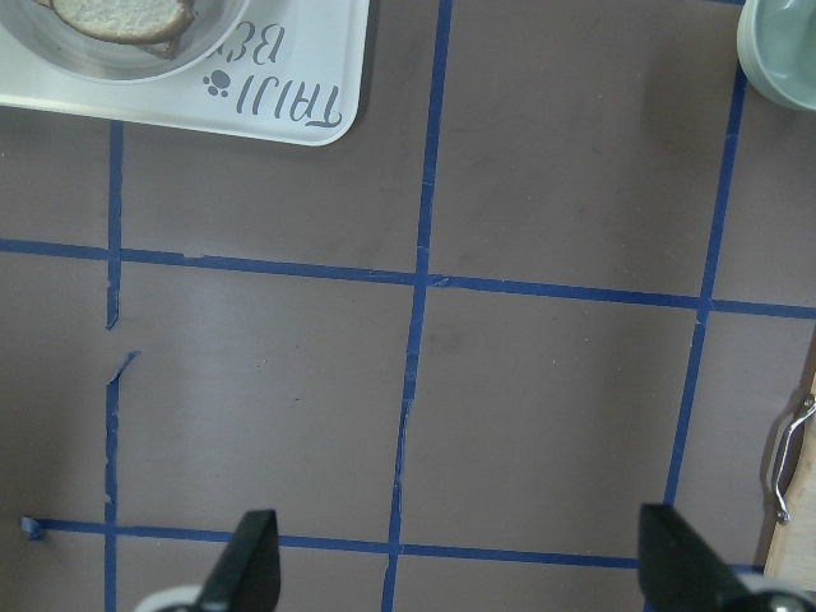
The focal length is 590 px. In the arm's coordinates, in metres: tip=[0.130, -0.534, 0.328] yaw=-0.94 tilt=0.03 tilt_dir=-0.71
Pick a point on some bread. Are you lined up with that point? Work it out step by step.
Bread: pixel (125, 22)
Where the gripper would land: (413, 334)
Offset right in the picture ≈ -0.197 m
Offset up in the picture ≈ 0.232 m
Picture right, in the arm's axes = (cos(yaw), sin(yaw)) = (cos(-0.94), sin(-0.94)) = (0.590, -0.808)
Picture up, in the arm's axes = (-sin(yaw), cos(yaw)) = (0.808, 0.590)
Move = offset right * picture right + offset up * picture up = -0.197 * (0.590, -0.808) + 0.232 * (0.808, 0.590) = (0.071, 0.296) m
New position = tip + move = (0.130, -0.534) + (0.071, 0.296) = (0.201, -0.238) m
Length of the move = sqrt(0.071^2 + 0.296^2) = 0.304 m
Lined up (within 0.02 m)? 0.304 >= 0.02, so no
